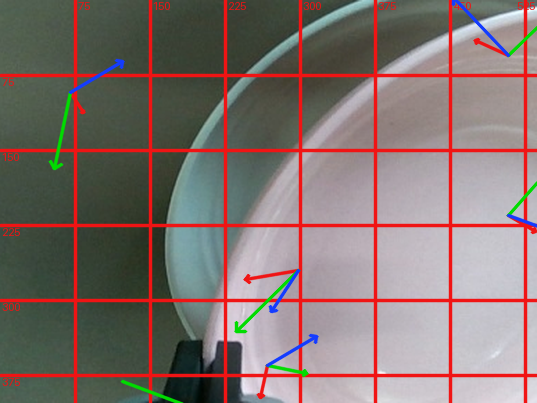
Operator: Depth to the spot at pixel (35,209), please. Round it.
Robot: It's roughly 0.21 m from the lens.
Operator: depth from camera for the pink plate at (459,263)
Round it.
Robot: The camera is 0.18 m from the pink plate at (459,263).
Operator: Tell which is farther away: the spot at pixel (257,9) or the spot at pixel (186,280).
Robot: Farther: the spot at pixel (186,280)
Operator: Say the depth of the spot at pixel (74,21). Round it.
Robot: Close to 0.18 m.
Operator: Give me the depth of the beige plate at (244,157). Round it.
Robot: Roughly 0.20 m from the viewpoint.
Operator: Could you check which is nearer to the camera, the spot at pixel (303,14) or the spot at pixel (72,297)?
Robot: The spot at pixel (303,14), it seems.
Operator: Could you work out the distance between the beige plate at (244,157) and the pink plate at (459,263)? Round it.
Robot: Estimated: 0.08 m.
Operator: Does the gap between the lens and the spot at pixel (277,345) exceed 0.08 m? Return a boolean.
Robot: true
